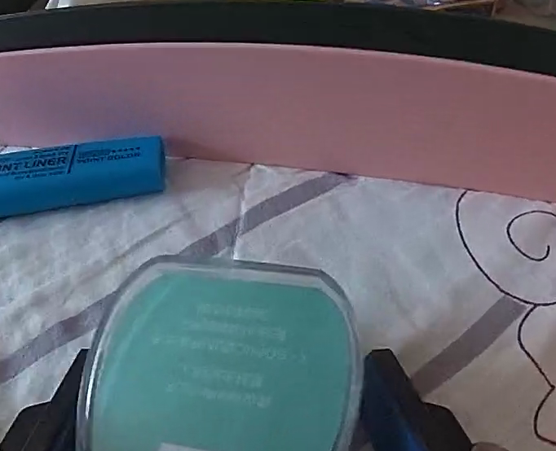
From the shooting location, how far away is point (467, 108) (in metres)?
0.13

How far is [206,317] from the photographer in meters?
0.10

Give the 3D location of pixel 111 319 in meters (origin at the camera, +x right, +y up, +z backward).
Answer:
(-0.034, -0.019, -0.098)

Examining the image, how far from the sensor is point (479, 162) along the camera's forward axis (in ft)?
0.47

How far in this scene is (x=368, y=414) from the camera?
0.347 feet

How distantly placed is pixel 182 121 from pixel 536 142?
11.0 centimetres

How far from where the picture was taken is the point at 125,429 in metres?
0.08

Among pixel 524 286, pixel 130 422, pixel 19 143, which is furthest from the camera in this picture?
pixel 19 143

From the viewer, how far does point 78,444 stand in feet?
0.28

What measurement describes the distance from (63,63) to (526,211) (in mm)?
155

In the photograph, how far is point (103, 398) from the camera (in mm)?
88

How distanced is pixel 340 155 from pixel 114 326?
8.9 centimetres

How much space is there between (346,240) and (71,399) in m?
0.09

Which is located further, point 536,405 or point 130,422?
point 536,405

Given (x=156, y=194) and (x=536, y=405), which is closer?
(x=536, y=405)

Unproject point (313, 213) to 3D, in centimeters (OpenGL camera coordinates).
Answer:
(1.1, 0.4, -15.1)

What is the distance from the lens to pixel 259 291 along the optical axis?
10.1cm
